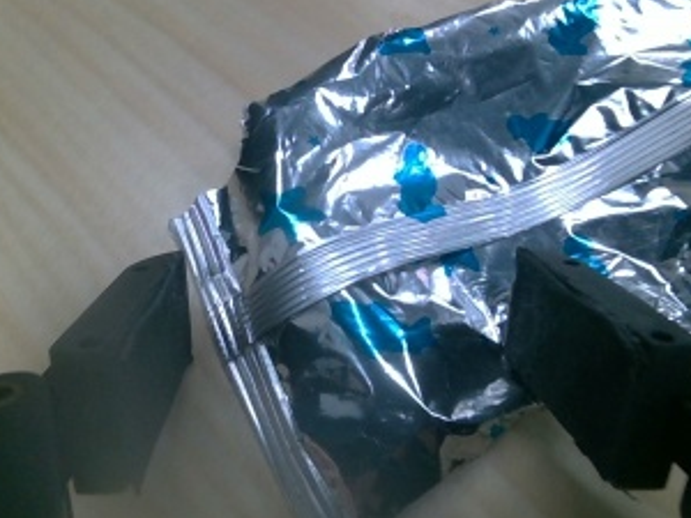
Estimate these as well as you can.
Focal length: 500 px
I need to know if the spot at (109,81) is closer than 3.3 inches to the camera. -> no
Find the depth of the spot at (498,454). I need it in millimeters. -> 94 millimeters
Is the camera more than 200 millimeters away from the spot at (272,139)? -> no
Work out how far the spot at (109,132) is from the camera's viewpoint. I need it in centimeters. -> 12.8 centimeters
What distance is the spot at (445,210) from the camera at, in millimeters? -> 92 millimeters
